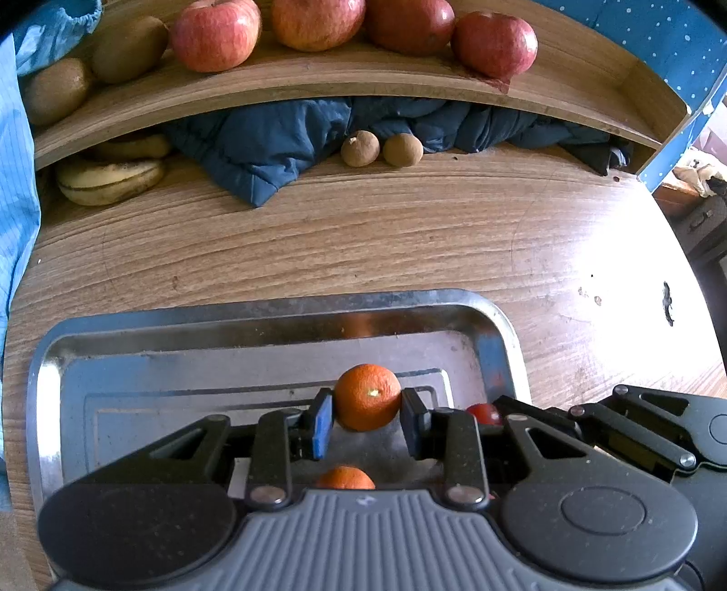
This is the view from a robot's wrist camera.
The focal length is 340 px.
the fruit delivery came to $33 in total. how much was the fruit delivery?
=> $33
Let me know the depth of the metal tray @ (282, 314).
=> About 167 mm
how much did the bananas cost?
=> can't tell from the photo
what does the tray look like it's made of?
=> it looks like it's made of shiny metal.
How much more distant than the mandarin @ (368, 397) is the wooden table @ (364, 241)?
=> About 69 mm
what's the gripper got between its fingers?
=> a small orange fruit
